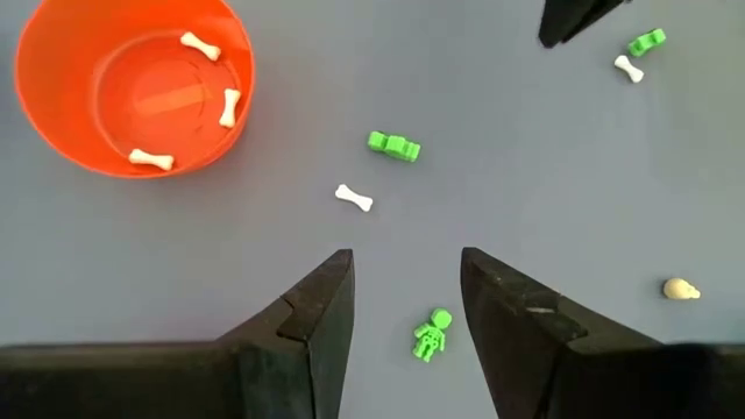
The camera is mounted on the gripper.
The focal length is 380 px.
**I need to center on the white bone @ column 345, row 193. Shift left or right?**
left

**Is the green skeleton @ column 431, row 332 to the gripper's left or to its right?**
right

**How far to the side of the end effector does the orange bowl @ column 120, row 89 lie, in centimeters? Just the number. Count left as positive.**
16.9

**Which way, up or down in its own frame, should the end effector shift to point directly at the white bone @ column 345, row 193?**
down

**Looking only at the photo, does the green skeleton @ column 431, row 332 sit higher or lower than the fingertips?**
lower

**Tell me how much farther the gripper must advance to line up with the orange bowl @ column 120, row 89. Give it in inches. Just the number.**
6.0

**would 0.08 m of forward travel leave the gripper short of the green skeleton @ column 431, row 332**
yes

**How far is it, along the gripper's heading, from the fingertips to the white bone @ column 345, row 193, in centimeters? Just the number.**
14.5

